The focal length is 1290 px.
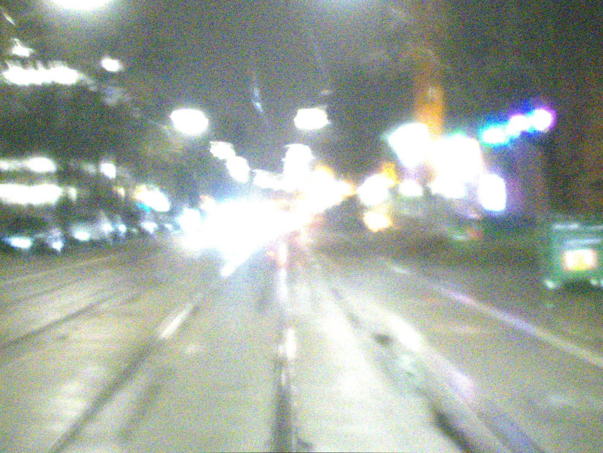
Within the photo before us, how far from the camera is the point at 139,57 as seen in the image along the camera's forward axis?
2195 inches

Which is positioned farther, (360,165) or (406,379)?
(360,165)

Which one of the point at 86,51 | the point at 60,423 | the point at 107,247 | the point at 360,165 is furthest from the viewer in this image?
the point at 360,165

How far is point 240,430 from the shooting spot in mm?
9124

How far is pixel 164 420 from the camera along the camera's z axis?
9.81m

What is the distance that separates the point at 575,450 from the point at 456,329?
941 centimetres

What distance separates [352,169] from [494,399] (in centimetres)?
5502

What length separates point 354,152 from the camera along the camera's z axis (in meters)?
65.6

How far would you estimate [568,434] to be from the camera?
30.6 ft

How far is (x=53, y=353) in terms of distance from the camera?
14.3 metres

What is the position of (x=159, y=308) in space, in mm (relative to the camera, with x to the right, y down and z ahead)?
(-2308, 1323, 21063)

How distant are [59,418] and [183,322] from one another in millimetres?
8536

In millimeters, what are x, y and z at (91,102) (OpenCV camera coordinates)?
(-9053, -5271, 55465)

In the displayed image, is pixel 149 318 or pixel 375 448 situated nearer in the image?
pixel 375 448

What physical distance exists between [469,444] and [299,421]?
1.56 m

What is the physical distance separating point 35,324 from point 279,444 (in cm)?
1042

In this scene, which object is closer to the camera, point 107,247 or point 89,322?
point 89,322

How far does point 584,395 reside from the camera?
1117 centimetres

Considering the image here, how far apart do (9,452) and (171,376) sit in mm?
4111

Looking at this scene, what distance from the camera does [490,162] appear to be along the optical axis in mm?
45083

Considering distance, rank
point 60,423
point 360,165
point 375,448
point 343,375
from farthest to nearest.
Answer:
1. point 360,165
2. point 343,375
3. point 60,423
4. point 375,448

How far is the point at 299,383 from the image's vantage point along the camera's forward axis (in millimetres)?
11985

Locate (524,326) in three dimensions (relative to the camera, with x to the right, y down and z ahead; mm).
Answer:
(3286, 1463, 19070)
